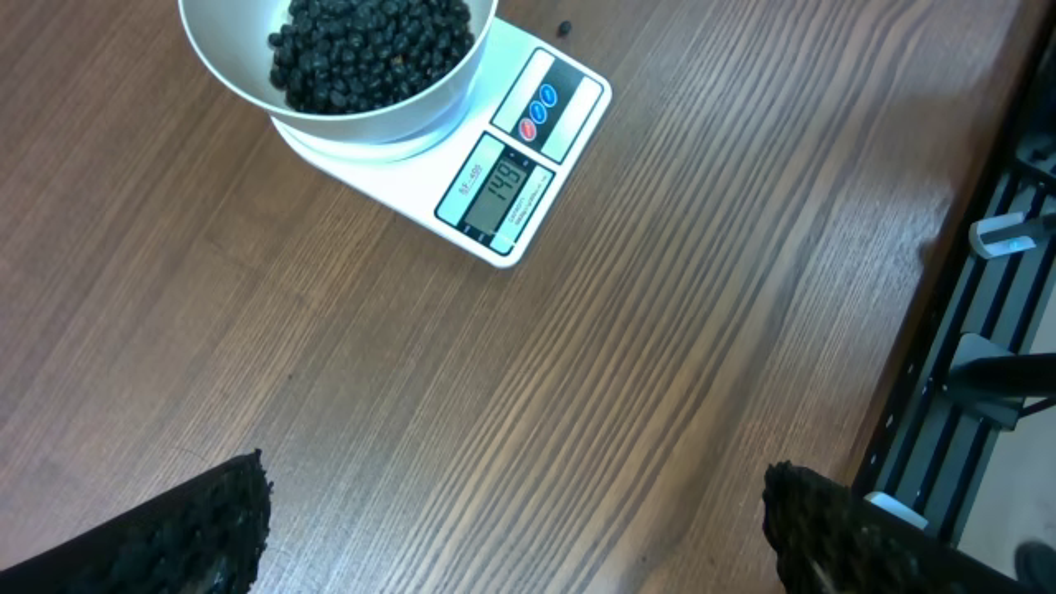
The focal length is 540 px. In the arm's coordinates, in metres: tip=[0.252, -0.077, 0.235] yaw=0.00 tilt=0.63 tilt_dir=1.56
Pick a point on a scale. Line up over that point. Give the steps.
Scale: pixel (527, 149)
Going straight down, the gripper lands at: (526, 418)
Error right in the image: about -0.001 m
Error up in the image: about 0.175 m
Image right, in the arm's axes = (cos(yaw), sin(yaw)) = (cos(0.00), sin(0.00)) = (1.000, 0.000)
Image up, in the arm's axes = (-sin(yaw), cos(yaw)) = (0.000, 1.000)
Move = error right * image right + error up * image up = -0.001 * (1.000, 0.000) + 0.175 * (0.000, 1.000) = (-0.001, 0.175) m
Target = tip + move = (0.252, -0.077) + (-0.001, 0.175) = (0.251, 0.098) m
Distance to move = sqrt((-0.001)^2 + 0.175^2) = 0.175 m
Lined up before the move (within 0.02 m)? 0.175 >= 0.02, so no
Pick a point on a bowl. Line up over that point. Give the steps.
Bowl: pixel (231, 75)
Going straight down, the gripper lands at: (526, 418)
Error right in the image: about -0.155 m
Error up in the image: about 0.178 m
Image right, in the arm's axes = (cos(yaw), sin(yaw)) = (cos(0.00), sin(0.00)) = (1.000, 0.000)
Image up, in the arm's axes = (-sin(yaw), cos(yaw)) = (0.000, 1.000)
Move = error right * image right + error up * image up = -0.155 * (1.000, 0.000) + 0.178 * (0.000, 1.000) = (-0.155, 0.178) m
Target = tip + move = (0.252, -0.077) + (-0.155, 0.178) = (0.097, 0.101) m
Distance to move = sqrt((-0.155)^2 + 0.178^2) = 0.236 m
Lined up before the move (within 0.02 m)? 0.236 >= 0.02, so no
